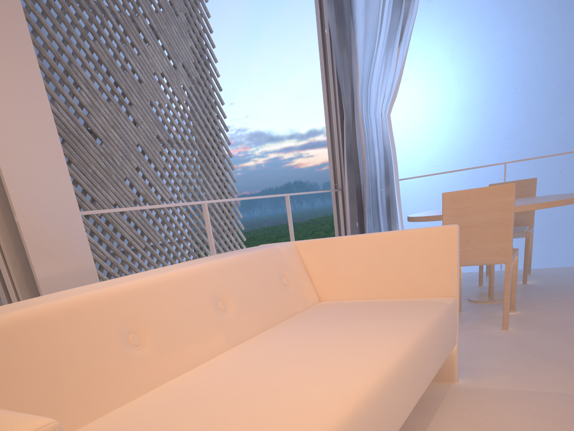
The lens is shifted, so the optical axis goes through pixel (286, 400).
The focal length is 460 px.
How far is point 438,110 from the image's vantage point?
24.0 feet

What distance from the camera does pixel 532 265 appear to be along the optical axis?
296 inches

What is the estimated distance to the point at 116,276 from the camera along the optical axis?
323 centimetres

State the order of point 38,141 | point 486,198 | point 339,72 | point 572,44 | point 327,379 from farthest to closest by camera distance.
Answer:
1. point 572,44
2. point 339,72
3. point 486,198
4. point 38,141
5. point 327,379

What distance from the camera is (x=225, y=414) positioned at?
21.0 inches

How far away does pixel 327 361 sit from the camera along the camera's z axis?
665mm

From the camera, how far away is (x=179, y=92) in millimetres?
3789

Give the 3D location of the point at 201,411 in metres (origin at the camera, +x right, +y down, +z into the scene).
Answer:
(-0.10, 0.01, 0.55)

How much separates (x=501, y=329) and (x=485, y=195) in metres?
0.39

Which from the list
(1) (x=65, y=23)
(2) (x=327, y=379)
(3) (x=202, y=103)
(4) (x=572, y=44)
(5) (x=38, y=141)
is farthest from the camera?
(4) (x=572, y=44)

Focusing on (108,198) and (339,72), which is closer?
(339,72)

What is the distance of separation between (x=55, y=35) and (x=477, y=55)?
21.5 feet

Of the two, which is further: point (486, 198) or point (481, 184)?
point (481, 184)

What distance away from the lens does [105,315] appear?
0.66 m

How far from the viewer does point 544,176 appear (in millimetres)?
6994

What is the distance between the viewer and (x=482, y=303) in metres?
1.75

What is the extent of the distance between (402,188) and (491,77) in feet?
6.27

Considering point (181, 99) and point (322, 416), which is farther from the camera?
point (181, 99)

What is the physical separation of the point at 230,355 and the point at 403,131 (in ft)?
27.7

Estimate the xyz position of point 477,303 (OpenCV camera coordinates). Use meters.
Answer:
(0.72, -0.37, 1.76)

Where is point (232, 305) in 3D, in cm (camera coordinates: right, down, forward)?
(-10, -18, 89)

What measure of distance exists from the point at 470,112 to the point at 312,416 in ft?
27.8

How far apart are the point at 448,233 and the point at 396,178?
1539 mm
